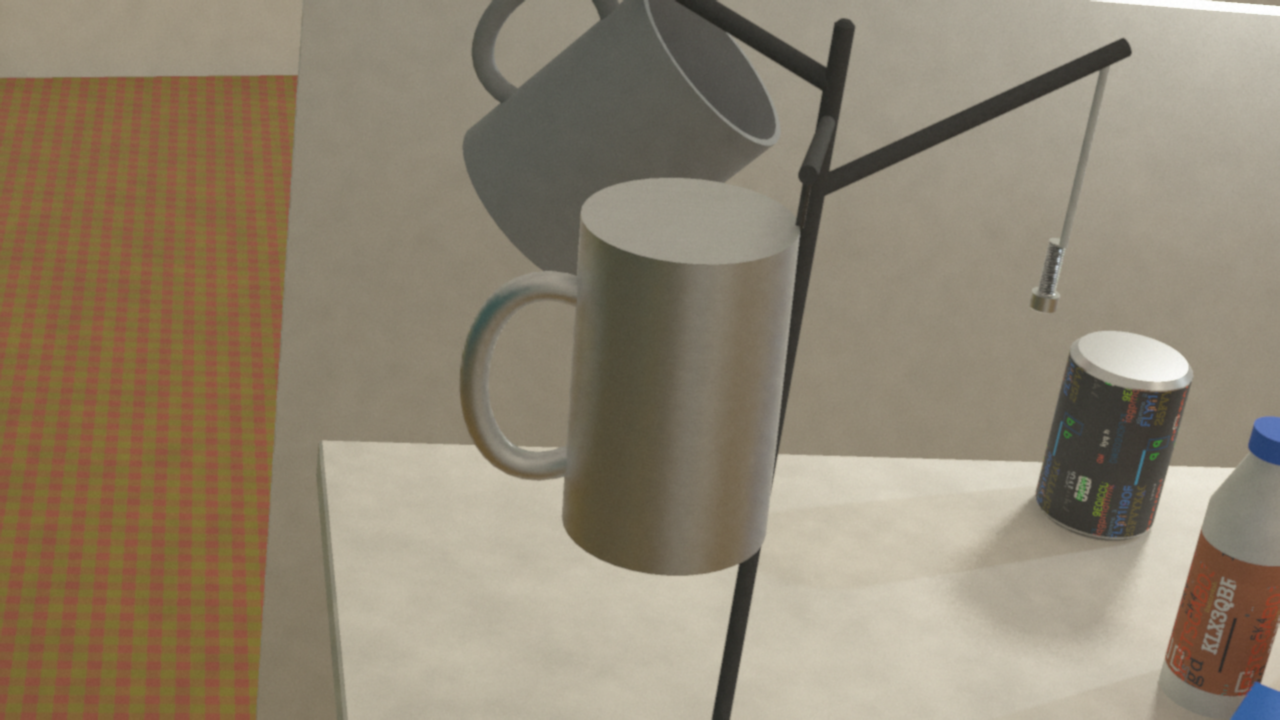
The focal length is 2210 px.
Q1. Quick one: depth of the surface at (1255, 464)? (in feet)
A1. Depth: 3.7 ft.

Q2. Tell me the distance from the camera to the can at (1113, 435). (in feet)
A2. I'd say 4.3 ft.

Q3. Okay, the bolt at (1045, 291) versus the mug at (659, 373): which one's closer to the camera?
A3. The mug is closer to the camera.

